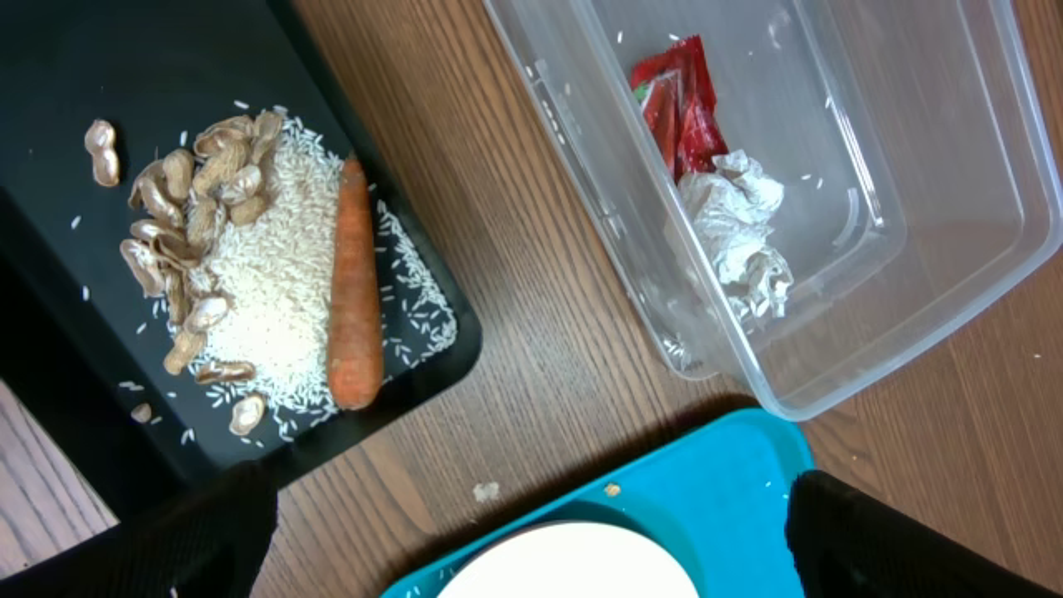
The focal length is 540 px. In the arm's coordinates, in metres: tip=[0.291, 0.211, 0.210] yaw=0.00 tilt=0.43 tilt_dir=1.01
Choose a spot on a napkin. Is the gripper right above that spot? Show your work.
Napkin: pixel (739, 233)
Going straight down, the gripper lands at: (442, 325)
Offset right in the picture ≈ 0.136 m
Offset up in the picture ≈ 0.051 m
Picture right, in the arm's axes = (cos(yaw), sin(yaw)) = (cos(0.00), sin(0.00)) = (1.000, 0.000)
Picture up, in the arm's axes = (-sin(yaw), cos(yaw)) = (0.000, 1.000)
Move = offset right × picture right + offset up × picture up = 0.136 × (1.000, 0.000) + 0.051 × (0.000, 1.000) = (0.136, 0.051) m
Goal = tip + move = (0.291, 0.211) + (0.136, 0.051) = (0.427, 0.262) m
Length of the move = √(0.136² + 0.051²) = 0.145 m
Lined up (within 0.02 m)? 0.145 ≥ 0.02, so no
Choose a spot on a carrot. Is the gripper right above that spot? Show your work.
Carrot: pixel (349, 283)
Going straight down, the gripper lands at: (442, 325)
Offset right in the picture ≈ -0.047 m
Offset up in the picture ≈ 0.026 m
Picture right, in the arm's axes = (cos(yaw), sin(yaw)) = (cos(0.00), sin(0.00)) = (1.000, 0.000)
Picture up, in the arm's axes = (-sin(yaw), cos(yaw)) = (0.000, 1.000)
Move = offset right × picture right + offset up × picture up = -0.047 × (1.000, 0.000) + 0.026 × (0.000, 1.000) = (-0.047, 0.026) m
Goal = tip + move = (0.291, 0.211) + (-0.047, 0.026) = (0.244, 0.237) m
Length of the move = √((-0.047)² + 0.026²) = 0.054 m
Lined up (within 0.02 m)? 0.054 ≥ 0.02, so no
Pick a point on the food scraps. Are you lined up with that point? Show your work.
Food scraps: pixel (274, 249)
Going straight down, the gripper lands at: (442, 325)
Offset right in the picture ≈ -0.083 m
Offset up in the picture ≈ 0.042 m
Picture right, in the arm's axes = (cos(yaw), sin(yaw)) = (cos(0.00), sin(0.00)) = (1.000, 0.000)
Picture up, in the arm's axes = (-sin(yaw), cos(yaw)) = (0.000, 1.000)
Move = offset right × picture right + offset up × picture up = -0.083 × (1.000, 0.000) + 0.042 × (0.000, 1.000) = (-0.083, 0.042) m
Goal = tip + move = (0.291, 0.211) + (-0.083, 0.042) = (0.208, 0.253) m
Length of the move = √((-0.083)² + 0.042²) = 0.093 m
Lined up (within 0.02 m)? 0.093 ≥ 0.02, so no
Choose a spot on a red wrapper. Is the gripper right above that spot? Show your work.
Red wrapper: pixel (681, 100)
Going straight down, the gripper lands at: (442, 325)
Offset right in the picture ≈ 0.126 m
Offset up in the picture ≈ 0.124 m
Picture right, in the arm's axes = (cos(yaw), sin(yaw)) = (cos(0.00), sin(0.00)) = (1.000, 0.000)
Picture up, in the arm's axes = (-sin(yaw), cos(yaw)) = (0.000, 1.000)
Move = offset right × picture right + offset up × picture up = 0.126 × (1.000, 0.000) + 0.124 × (0.000, 1.000) = (0.126, 0.124) m
Goal = tip + move = (0.291, 0.211) + (0.126, 0.124) = (0.417, 0.335) m
Length of the move = √(0.126² + 0.124²) = 0.177 m
Lined up (within 0.02 m)? 0.177 ≥ 0.02, so no
